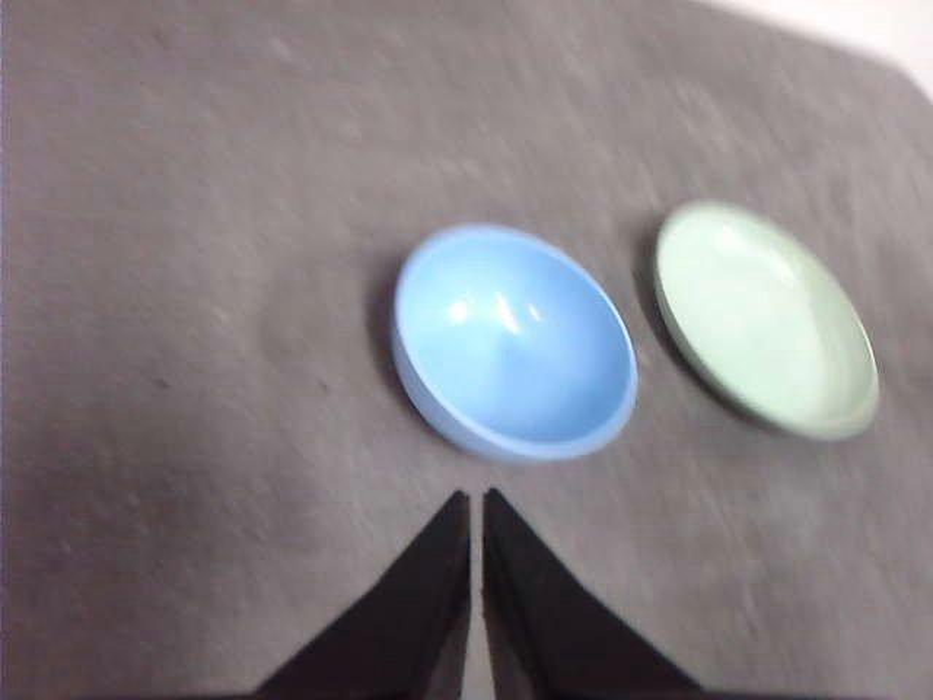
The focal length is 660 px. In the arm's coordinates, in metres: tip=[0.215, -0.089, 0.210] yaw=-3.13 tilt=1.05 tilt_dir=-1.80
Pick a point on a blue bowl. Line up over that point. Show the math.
Blue bowl: at (513, 341)
Going straight down, the gripper lands at: (299, 695)
Error right in the picture ~ 0.092 m
Error up in the picture ~ 0.188 m
Picture right, in the arm's axes = (cos(yaw), sin(yaw)) = (cos(-3.13), sin(-3.13)) = (-1.000, -0.012)
Picture up, in the arm's axes = (-sin(yaw), cos(yaw)) = (0.012, -1.000)
Move = error right * picture right + error up * picture up = 0.092 * (-1.000, -0.012) + 0.188 * (0.012, -1.000) = (-0.090, -0.189) m
New position = tip + move = (0.215, -0.089) + (-0.090, -0.189) = (0.125, -0.278) m
Length of the move = sqrt((-0.090)**2 + (-0.189)**2) = 0.209 m
Already lined up (within 0.02 m)? 0.209 >= 0.02, so no
